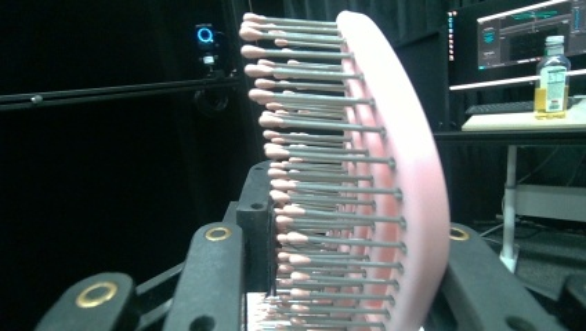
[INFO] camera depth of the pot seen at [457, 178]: Not visible
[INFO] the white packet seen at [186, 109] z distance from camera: Can't see any white packet
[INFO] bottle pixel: [553, 76]
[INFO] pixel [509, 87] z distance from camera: 126.8 cm
